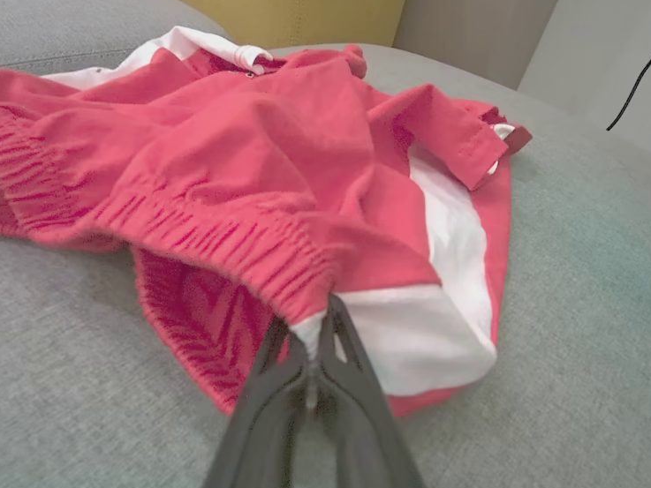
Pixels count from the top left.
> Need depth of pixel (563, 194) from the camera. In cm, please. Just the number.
29.6
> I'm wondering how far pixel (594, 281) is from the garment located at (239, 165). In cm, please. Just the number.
19.6
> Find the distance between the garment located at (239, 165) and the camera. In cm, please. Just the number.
13.7
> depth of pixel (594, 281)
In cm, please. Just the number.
22.8
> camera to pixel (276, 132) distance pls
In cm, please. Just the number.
15.7
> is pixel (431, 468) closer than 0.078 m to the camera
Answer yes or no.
No.
